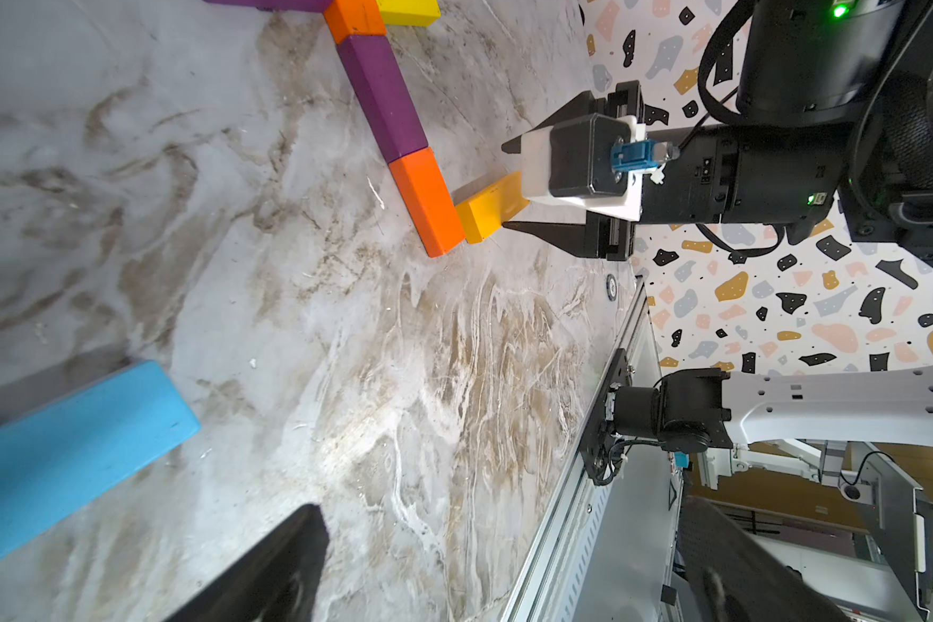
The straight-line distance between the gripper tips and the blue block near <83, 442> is 12.7 cm.
